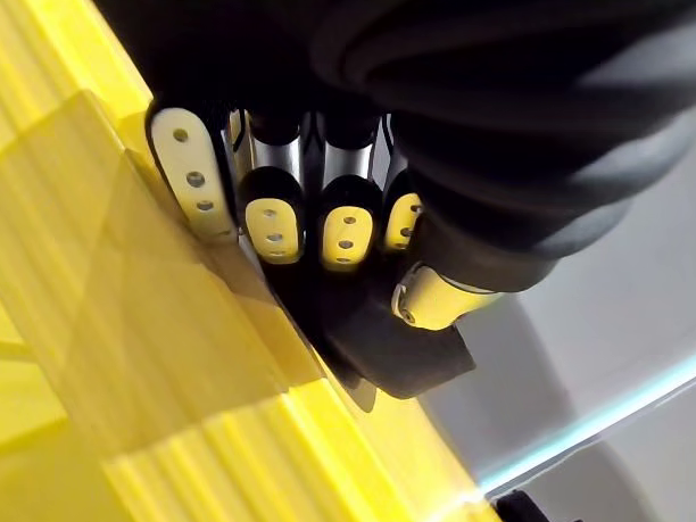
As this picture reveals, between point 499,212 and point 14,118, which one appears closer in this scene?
point 499,212

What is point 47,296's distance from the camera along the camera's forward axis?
0.09 metres

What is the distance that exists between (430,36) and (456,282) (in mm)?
53

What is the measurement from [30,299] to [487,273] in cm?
11.1

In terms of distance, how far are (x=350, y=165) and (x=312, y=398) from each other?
6.5cm

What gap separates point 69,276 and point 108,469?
4.8 centimetres

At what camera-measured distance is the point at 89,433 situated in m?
0.08

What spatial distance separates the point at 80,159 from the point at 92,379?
0.179ft

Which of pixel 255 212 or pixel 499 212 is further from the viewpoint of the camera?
pixel 255 212

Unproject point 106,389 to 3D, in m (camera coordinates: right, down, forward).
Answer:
(-0.060, 0.032, 0.085)

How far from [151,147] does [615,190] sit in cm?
8.8

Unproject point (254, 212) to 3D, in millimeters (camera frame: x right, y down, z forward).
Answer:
(-25, -13, 90)

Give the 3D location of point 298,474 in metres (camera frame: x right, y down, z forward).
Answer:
(-0.013, 0.055, 0.086)

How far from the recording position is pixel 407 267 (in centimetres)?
9.5

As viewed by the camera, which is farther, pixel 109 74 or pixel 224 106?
pixel 109 74

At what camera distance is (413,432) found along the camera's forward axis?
0.19 metres

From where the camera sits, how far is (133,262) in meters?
0.09

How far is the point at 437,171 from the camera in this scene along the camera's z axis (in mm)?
64

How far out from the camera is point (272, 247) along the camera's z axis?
10.2 centimetres

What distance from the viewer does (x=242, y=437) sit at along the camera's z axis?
0.09 m

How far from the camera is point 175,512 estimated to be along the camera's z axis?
0.275 ft
